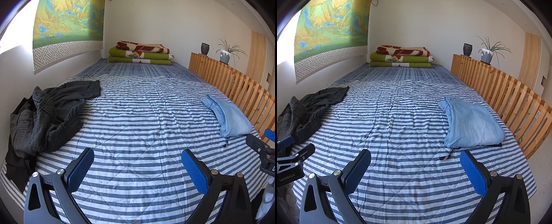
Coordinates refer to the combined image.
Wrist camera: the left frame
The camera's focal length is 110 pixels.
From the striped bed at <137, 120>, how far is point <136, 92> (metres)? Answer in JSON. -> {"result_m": 0.225}
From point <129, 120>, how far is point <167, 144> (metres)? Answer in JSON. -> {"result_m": 0.154}
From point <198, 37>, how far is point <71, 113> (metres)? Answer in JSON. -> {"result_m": 2.233}
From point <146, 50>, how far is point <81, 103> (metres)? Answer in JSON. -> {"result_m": 1.216}
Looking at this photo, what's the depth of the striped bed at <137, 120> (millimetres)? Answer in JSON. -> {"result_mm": 362}
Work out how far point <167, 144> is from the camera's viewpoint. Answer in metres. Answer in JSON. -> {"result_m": 0.288}
